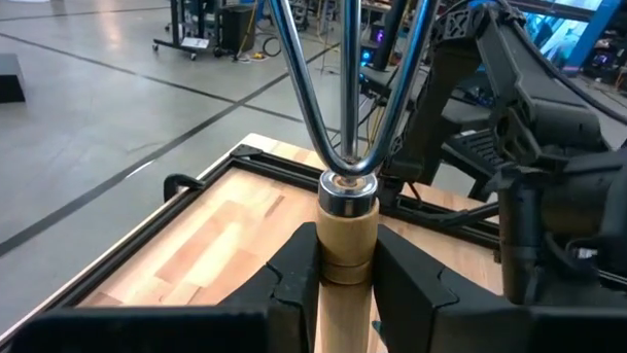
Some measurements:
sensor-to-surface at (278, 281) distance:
6.8 centimeters
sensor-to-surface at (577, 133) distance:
27.2 centimeters
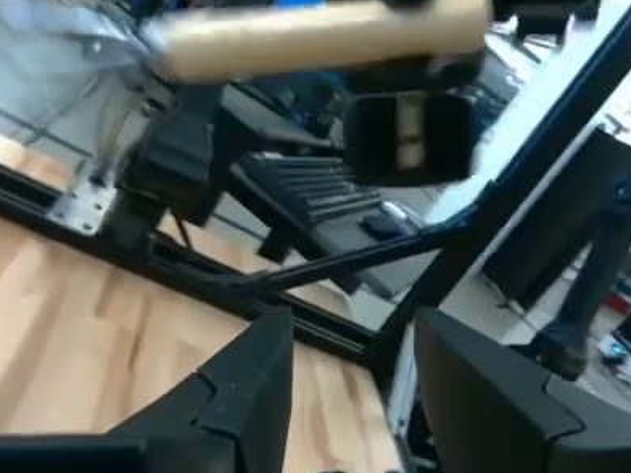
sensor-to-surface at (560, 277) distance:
439.8 centimeters
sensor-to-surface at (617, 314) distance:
462.3 centimeters
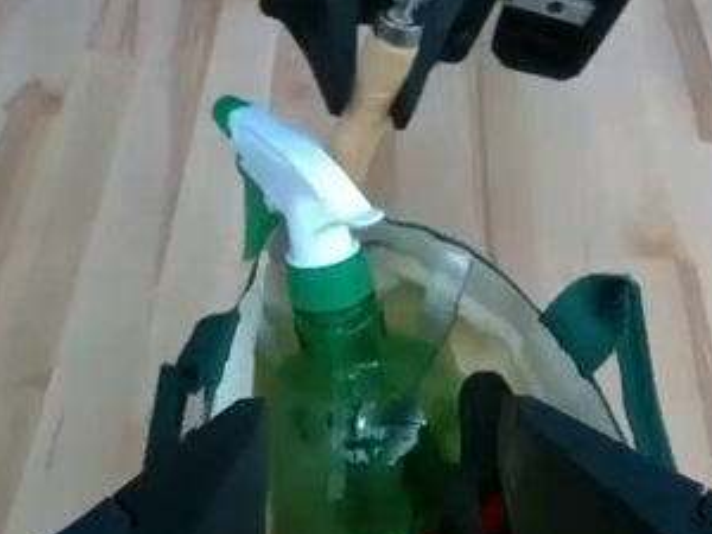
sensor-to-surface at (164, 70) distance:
53.2 centimeters
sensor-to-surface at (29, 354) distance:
40.3 centimeters
